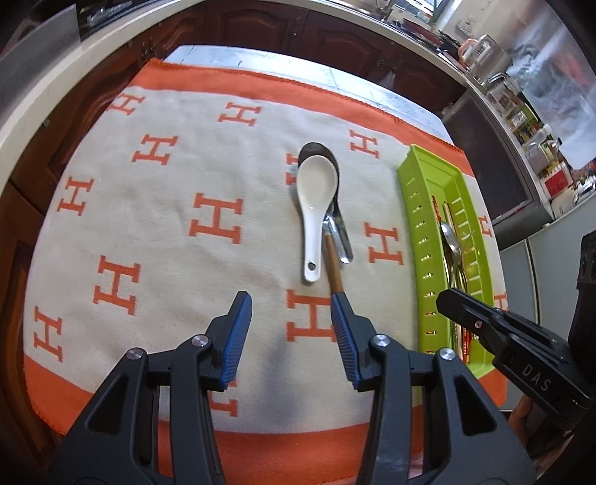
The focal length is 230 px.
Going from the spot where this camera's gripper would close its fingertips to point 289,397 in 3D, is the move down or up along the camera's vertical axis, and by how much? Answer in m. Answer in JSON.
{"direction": "down", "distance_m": 0.094}

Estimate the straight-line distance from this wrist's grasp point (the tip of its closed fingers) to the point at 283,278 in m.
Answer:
0.06

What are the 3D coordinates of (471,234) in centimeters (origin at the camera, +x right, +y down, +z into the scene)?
(24.6, 0.0, 24.5)

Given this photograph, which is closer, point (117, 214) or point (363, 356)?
point (363, 356)

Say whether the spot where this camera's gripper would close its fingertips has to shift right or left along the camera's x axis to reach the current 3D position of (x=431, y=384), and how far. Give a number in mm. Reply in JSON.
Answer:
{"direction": "right", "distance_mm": 50}

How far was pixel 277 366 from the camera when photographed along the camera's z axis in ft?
0.52

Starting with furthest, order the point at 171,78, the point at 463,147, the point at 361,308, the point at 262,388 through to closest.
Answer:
the point at 463,147, the point at 171,78, the point at 361,308, the point at 262,388

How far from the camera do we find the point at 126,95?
0.700 feet

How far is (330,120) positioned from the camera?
0.29 meters

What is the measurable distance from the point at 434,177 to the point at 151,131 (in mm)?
386

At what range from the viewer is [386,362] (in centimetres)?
6.5

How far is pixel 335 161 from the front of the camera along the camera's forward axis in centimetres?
21.6

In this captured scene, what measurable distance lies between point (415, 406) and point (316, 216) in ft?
0.75

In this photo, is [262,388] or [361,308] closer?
[262,388]

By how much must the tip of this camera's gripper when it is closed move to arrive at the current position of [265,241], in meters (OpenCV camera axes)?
(-0.022, -0.029, 0.066)

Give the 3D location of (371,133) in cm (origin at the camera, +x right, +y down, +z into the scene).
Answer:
(11.9, -15.0, 30.3)

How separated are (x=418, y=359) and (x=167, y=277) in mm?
175

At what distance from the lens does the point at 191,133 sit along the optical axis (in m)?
0.22

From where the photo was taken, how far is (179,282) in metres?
0.16

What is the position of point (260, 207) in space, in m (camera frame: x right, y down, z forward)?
(-0.029, -0.025, 0.208)

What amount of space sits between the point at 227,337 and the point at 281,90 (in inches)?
12.95

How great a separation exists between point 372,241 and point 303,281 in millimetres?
87

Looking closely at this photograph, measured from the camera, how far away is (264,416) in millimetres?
137

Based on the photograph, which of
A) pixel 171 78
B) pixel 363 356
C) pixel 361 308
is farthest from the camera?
pixel 171 78

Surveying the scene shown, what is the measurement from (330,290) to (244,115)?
0.22 meters

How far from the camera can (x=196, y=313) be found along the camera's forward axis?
158 millimetres
